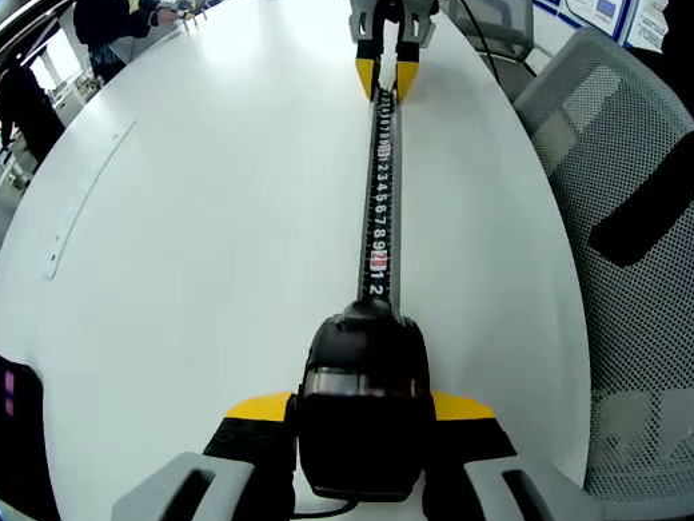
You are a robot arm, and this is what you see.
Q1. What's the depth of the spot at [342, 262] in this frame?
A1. Estimated at 7.7 inches.

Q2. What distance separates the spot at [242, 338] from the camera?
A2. The spot at [242, 338] sits about 7.0 inches away.

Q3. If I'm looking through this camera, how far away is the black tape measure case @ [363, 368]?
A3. I'd say 3.1 inches.

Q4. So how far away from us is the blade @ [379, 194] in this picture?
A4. Roughly 8.4 inches.

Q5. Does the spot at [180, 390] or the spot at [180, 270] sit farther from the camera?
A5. The spot at [180, 270].

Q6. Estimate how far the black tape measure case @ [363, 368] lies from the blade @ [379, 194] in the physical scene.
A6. About 6.3 inches, straight-line.

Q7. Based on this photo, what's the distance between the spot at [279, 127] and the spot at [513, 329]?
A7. The distance is about 11.3 inches.

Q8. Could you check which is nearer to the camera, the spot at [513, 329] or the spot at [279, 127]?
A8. Looks like the spot at [513, 329].

